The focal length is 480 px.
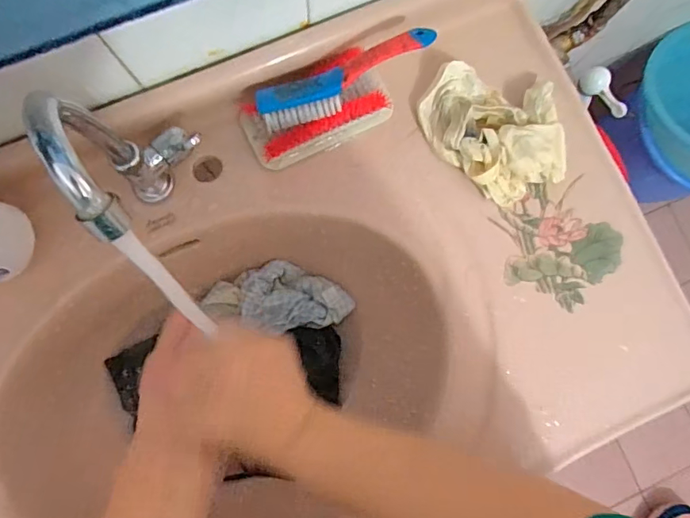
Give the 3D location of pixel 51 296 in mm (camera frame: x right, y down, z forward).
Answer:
(-258, 33, 427)

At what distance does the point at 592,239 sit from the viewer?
1.434 feet

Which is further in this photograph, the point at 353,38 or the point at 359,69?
the point at 353,38

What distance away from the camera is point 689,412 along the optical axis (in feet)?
3.82

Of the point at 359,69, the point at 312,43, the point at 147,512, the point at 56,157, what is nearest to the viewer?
the point at 56,157

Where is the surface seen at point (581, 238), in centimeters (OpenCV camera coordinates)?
(21.3, -1.9, 43.5)

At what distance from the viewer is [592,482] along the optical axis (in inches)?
44.22

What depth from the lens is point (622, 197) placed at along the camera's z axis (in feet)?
1.46

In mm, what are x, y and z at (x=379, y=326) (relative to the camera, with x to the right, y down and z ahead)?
(35, 69, 497)

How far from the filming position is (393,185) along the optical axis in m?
0.45

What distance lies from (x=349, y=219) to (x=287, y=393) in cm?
17.2

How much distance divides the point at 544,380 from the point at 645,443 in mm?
993

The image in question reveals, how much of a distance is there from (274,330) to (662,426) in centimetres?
113.2

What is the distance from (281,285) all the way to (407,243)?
6.02 inches

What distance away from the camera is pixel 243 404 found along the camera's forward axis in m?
0.33

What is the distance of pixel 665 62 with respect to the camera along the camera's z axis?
3.287 feet

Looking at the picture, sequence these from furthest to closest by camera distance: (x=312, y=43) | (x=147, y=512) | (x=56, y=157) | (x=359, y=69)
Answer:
(x=312, y=43)
(x=359, y=69)
(x=147, y=512)
(x=56, y=157)

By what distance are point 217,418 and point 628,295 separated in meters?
0.36

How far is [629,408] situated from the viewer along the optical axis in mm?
422

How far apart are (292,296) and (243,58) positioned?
23.5cm

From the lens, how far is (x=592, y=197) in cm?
44.3

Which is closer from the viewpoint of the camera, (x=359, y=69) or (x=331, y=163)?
(x=359, y=69)

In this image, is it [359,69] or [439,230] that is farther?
[439,230]
